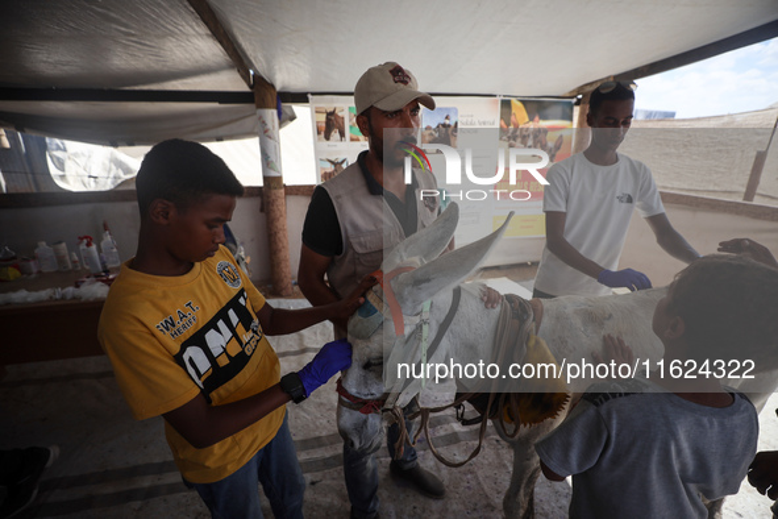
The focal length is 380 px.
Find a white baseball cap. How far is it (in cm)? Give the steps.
Pixel: (389, 88)
Edges: (354, 87), (431, 96)
Span in the image = √((431 − 354)² + (96 − 87)²) = 78 px
Physical span ≈ 20.4 cm
Depth = focal length × physical span ÷ span in the image = 380 × 20.4 ÷ 78 = 99.4 cm
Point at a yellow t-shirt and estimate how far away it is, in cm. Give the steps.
Pixel: (192, 353)
Edges: (127, 264), (240, 466)
Span in the image = √((240 − 127)² + (466 − 264)²) = 231 px
Physical span ≈ 49.4 cm
Depth = focal length × physical span ÷ span in the image = 380 × 49.4 ÷ 231 = 81.3 cm
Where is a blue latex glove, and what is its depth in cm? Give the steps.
Pixel: (325, 365)
Edges: (303, 386), (348, 343)
Span in the image = √((348 − 303)² + (386 − 343)²) = 62 px
Physical span ≈ 13.6 cm
Depth = focal length × physical span ÷ span in the image = 380 × 13.6 ÷ 62 = 83.4 cm
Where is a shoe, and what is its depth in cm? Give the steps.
Pixel: (420, 480)
Edges: (390, 464), (445, 493)
Span in the image = √((445 − 390)² + (493 − 464)²) = 62 px
Physical span ≈ 23.0 cm
Depth = focal length × physical span ÷ span in the image = 380 × 23.0 ÷ 62 = 141.0 cm
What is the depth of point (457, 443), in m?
1.642
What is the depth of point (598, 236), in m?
0.877
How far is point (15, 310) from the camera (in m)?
1.594
